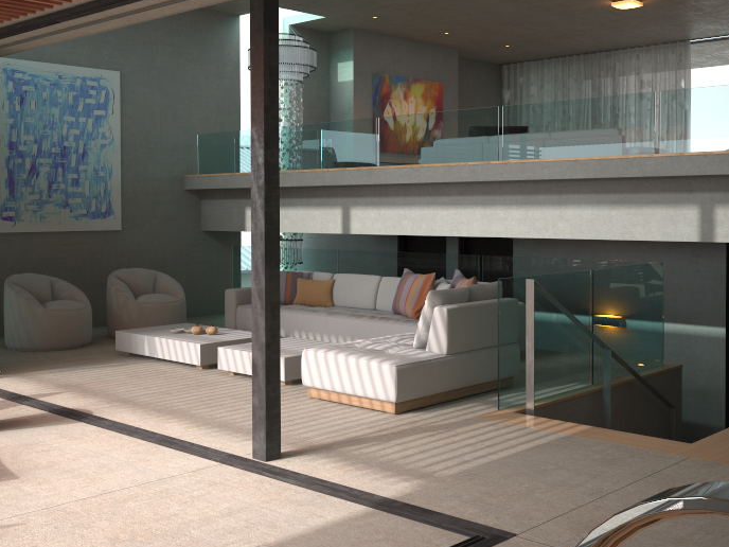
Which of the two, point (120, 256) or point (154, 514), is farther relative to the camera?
point (120, 256)

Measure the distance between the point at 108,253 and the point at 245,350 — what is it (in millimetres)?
4412

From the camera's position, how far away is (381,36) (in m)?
14.9

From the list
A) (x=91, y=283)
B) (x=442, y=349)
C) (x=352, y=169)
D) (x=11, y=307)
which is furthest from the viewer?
(x=91, y=283)

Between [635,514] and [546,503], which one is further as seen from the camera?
[546,503]

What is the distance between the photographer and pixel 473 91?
57.5 feet

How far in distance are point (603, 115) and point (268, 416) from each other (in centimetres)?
476

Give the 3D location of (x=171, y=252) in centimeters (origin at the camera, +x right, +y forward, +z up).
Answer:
(-263, 1273, 28)

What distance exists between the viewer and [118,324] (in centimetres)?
1077

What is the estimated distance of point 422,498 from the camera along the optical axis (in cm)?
491

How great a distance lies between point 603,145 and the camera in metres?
8.70

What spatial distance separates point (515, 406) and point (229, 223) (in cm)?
647

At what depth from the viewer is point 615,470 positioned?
17.8 feet

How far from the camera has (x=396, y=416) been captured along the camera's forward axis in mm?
6833

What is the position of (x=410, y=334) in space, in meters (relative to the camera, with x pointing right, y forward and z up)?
(0.40, 8.21, -0.53)

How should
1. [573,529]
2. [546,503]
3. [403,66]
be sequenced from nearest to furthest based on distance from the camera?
[573,529] → [546,503] → [403,66]

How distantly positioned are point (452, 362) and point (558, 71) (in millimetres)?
11274

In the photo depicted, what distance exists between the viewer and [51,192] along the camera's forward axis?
11356 mm

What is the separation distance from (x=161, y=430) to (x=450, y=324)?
230 centimetres

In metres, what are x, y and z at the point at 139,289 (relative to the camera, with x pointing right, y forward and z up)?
(-2.68, 11.16, -0.19)

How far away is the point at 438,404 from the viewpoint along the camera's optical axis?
7.23 meters

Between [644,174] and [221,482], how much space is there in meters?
4.84

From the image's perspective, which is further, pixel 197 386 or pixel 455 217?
pixel 455 217
